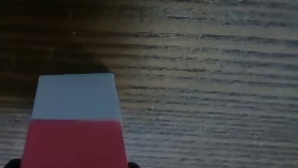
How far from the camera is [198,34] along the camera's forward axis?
12.0 centimetres

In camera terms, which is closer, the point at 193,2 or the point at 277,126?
the point at 193,2

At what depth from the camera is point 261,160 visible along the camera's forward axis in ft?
0.50

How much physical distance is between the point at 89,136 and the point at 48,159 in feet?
0.04

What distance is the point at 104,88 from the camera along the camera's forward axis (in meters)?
0.11

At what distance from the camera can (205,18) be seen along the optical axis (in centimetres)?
11.8

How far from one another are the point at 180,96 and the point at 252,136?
0.04m

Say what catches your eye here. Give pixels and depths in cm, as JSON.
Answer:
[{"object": "pale cube", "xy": [75, 96], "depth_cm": 10.7}, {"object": "red cube", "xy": [74, 166], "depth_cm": 8.1}]

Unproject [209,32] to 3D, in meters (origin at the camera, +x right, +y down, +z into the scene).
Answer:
(0.019, -0.017, 0.120)

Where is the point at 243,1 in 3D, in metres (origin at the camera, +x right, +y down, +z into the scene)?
(0.029, -0.026, 0.117)

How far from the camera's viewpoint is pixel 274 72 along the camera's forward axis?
133 millimetres

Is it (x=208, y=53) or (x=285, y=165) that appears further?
(x=285, y=165)

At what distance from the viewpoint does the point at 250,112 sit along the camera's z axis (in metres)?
0.14

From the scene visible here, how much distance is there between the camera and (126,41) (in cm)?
11.6

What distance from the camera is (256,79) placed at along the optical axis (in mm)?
133

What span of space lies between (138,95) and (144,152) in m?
0.03

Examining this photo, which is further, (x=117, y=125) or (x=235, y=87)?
(x=235, y=87)
